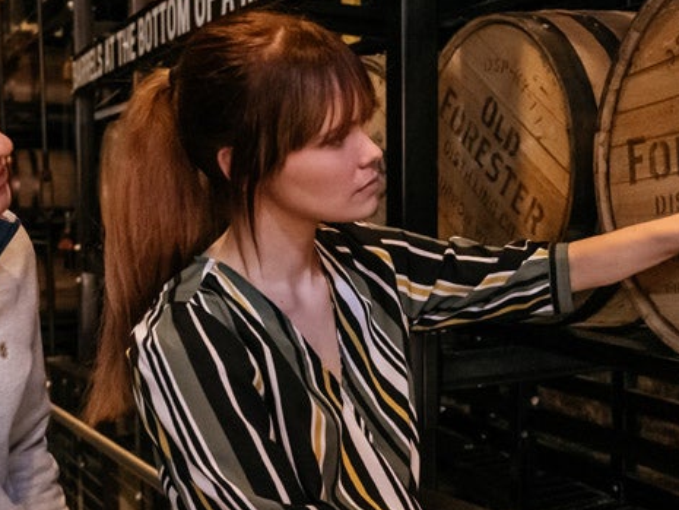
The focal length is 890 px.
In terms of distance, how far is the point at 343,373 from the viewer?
141 cm

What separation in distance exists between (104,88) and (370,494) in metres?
3.20

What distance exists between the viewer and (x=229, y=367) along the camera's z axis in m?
1.21

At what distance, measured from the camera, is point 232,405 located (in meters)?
1.20

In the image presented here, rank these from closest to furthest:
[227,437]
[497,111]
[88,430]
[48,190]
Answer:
[227,437] < [497,111] < [88,430] < [48,190]

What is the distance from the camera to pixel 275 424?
4.06 ft

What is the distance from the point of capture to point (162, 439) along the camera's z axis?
4.10ft

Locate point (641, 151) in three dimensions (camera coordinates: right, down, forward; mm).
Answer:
(474, -163, 1359)

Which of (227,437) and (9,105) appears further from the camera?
(9,105)

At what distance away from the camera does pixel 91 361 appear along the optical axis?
408 cm

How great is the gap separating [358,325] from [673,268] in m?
0.51

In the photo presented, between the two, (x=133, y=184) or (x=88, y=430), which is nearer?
(x=133, y=184)

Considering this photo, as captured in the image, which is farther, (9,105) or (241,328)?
(9,105)

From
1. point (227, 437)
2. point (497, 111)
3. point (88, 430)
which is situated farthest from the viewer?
point (88, 430)

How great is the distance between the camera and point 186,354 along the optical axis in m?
1.23

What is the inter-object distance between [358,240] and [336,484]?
0.48 meters

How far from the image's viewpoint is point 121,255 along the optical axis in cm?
156

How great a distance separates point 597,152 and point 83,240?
3.37 metres

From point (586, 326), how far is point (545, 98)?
44cm

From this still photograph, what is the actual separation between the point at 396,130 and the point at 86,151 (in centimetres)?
289

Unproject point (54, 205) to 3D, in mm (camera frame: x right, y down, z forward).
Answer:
(-1969, -348, 6302)

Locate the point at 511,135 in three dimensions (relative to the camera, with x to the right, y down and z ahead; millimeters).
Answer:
(330, -229, 1673)

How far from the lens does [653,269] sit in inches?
53.9
